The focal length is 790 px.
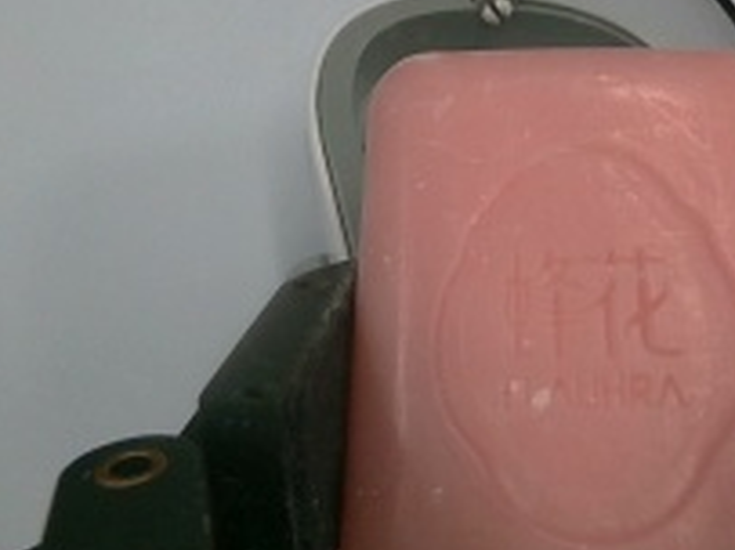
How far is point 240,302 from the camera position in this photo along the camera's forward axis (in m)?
0.192

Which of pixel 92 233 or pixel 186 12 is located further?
pixel 186 12

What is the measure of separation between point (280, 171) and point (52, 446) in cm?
8.2

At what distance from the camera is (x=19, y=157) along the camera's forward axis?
22.0cm

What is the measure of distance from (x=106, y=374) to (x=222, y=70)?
0.090 m

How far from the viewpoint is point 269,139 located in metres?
0.215

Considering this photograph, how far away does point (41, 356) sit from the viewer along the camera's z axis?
0.191 m

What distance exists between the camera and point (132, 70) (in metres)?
0.231

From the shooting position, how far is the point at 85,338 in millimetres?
192

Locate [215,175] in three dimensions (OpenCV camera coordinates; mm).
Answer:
(-37, -25, 211)

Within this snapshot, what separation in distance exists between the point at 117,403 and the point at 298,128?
0.083 metres

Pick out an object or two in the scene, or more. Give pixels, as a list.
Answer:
- dish (371, 66)

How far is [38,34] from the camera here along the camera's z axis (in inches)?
9.52

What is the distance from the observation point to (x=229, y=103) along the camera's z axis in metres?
0.222

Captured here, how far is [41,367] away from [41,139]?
0.066m

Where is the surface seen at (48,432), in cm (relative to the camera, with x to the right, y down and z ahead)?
(-6.6, 3.4, 18.2)
